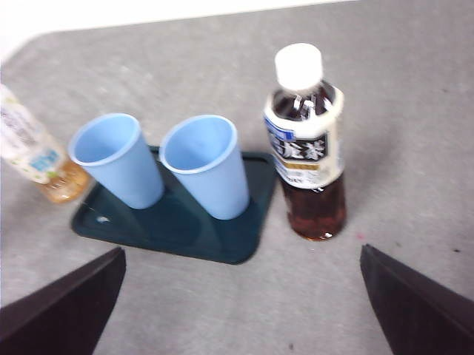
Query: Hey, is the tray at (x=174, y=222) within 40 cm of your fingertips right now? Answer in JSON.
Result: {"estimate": true}
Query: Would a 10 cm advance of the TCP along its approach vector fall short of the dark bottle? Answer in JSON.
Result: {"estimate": true}
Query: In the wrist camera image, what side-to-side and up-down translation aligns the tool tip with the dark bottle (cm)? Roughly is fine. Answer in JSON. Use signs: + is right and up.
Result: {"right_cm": 5, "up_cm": 1}
